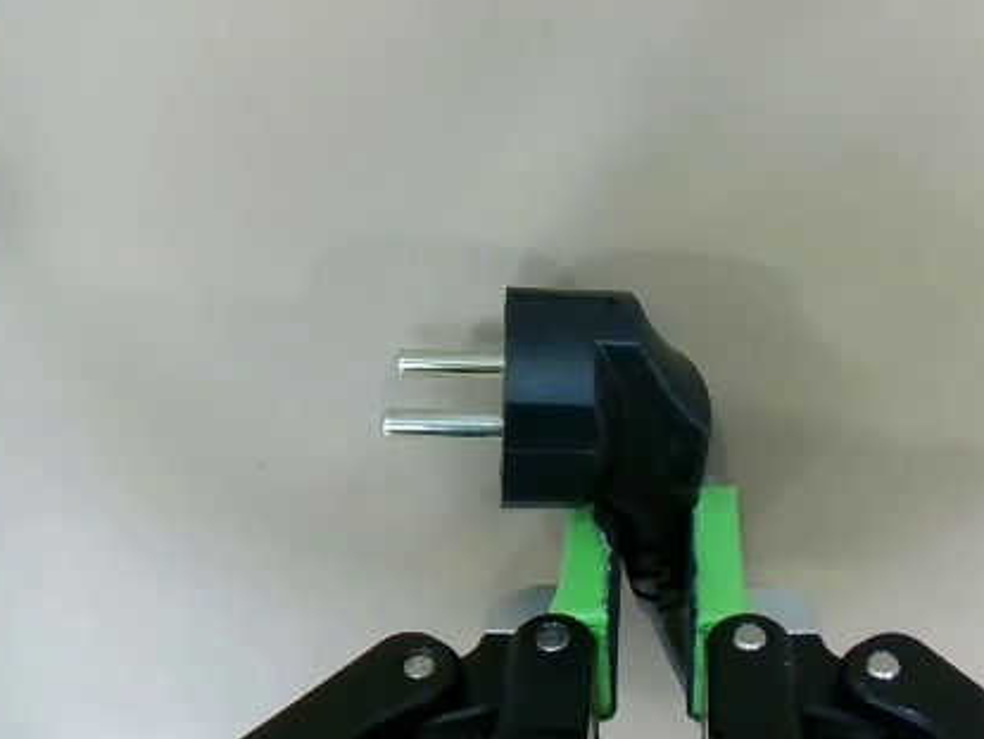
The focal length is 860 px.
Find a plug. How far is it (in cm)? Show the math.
Position in the image: (604, 421)
Endpoints: (529, 504), (647, 323)
Span in pixels = √((647 − 529)² + (504 − 323)²) = 216 px
True span ≈ 3.2 cm
Distance from the camera = focal length × true span ÷ span in pixels = 860 × 3.2 ÷ 216 = 12.7 cm
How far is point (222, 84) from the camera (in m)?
0.14
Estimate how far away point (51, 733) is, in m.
0.21
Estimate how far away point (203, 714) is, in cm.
19.4
